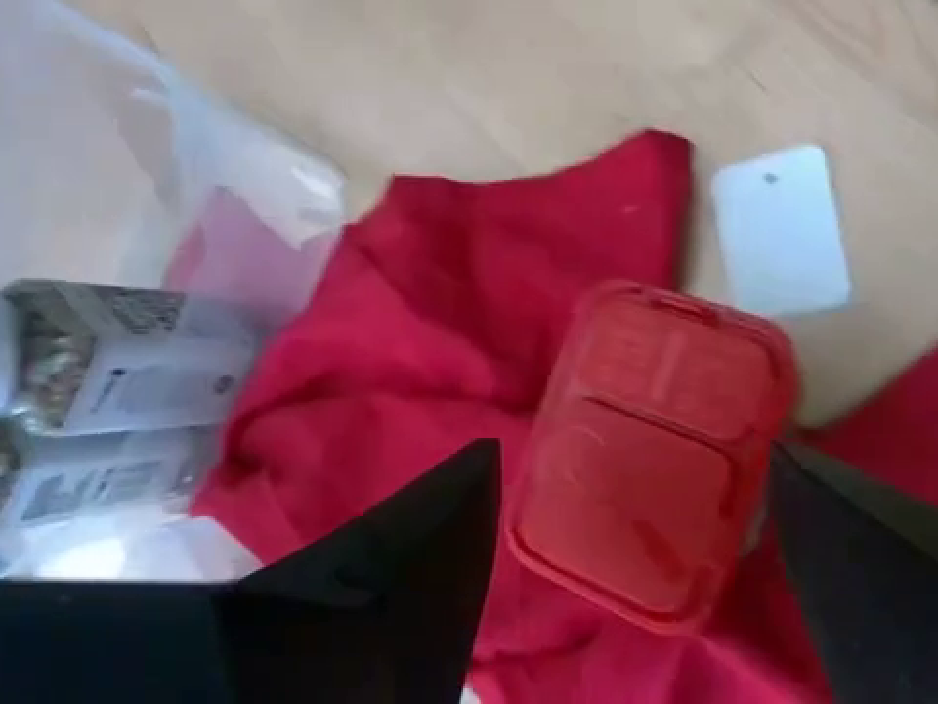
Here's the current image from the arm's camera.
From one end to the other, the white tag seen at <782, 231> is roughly 51 millimeters.
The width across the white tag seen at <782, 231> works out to 36 millimeters.
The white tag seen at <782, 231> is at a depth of 197 millimeters.
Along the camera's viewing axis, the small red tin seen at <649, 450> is 121 millimeters out.
